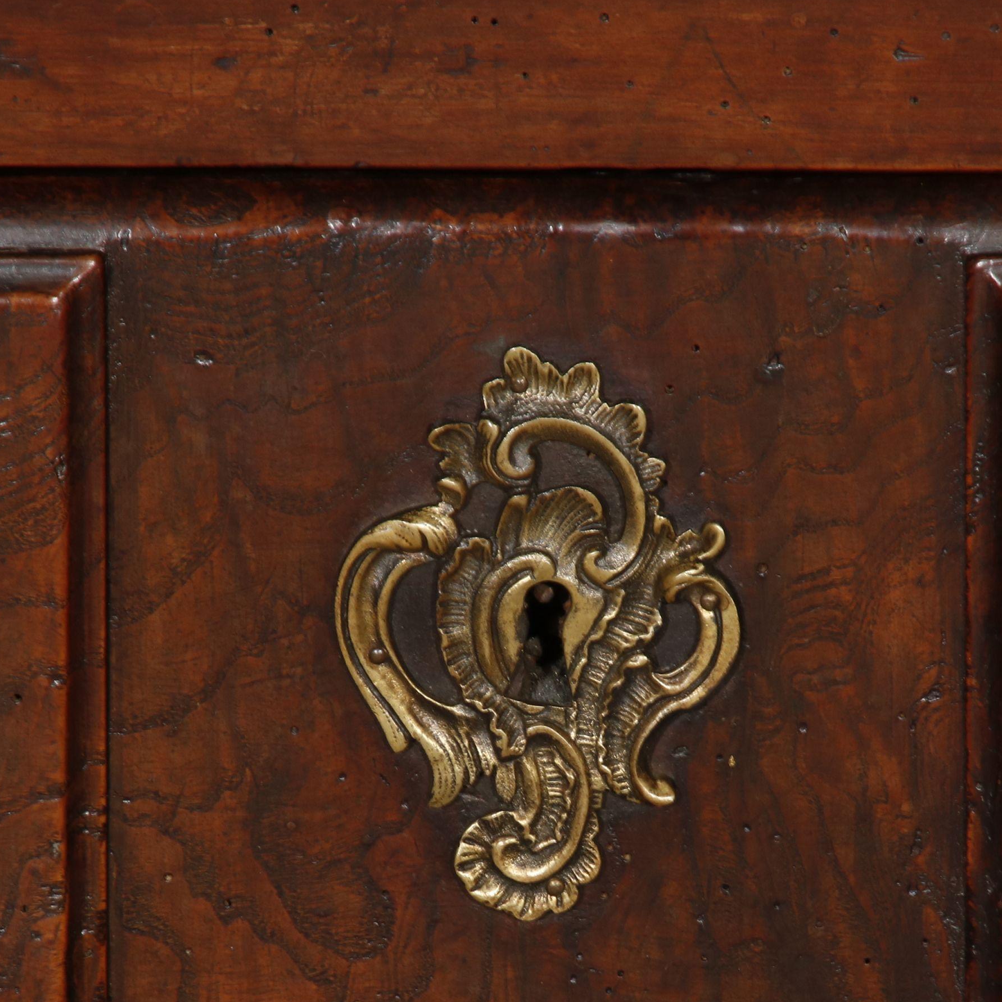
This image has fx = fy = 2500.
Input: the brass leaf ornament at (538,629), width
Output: about 0.077 m
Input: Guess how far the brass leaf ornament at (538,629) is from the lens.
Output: about 0.487 m
